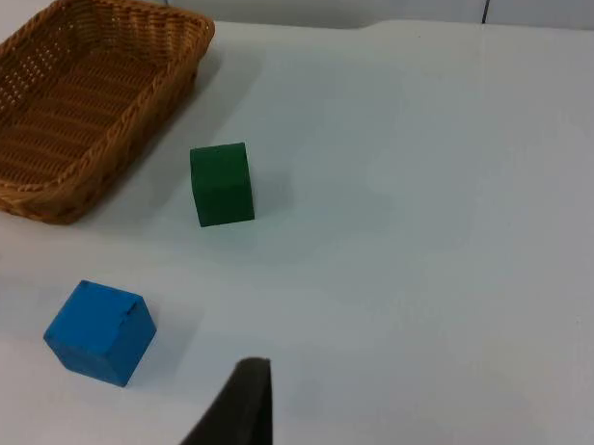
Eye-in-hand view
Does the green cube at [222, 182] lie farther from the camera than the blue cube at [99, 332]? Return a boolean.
True
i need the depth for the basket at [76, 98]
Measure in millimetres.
Approx. 625 millimetres.
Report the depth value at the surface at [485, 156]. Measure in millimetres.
Approx. 560 millimetres.
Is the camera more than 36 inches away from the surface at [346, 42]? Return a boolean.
False
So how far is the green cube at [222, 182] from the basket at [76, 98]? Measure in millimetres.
Approx. 241 millimetres.
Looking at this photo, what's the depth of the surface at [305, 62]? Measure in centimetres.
Approx. 67.2 centimetres.
